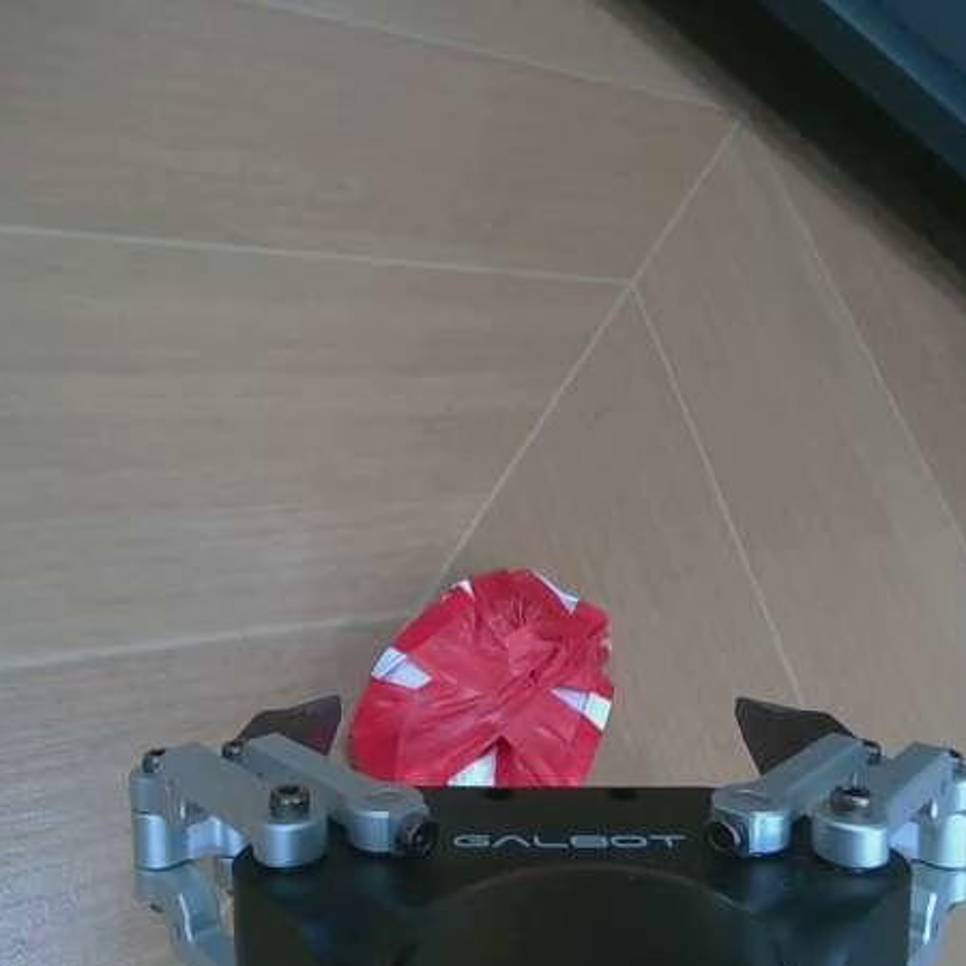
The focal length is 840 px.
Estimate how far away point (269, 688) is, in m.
0.24
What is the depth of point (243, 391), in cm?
27.5
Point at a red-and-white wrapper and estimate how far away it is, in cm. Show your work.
Pixel: (490, 683)
Endpoints: (368, 678), (610, 678)
Size in pixels = 610 − 368 = 242 px
True size ≈ 6.7 cm
Depth = focal length × true size / size in pixels = 840 × 6.7 / 242 = 23.3 cm
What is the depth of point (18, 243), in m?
0.26
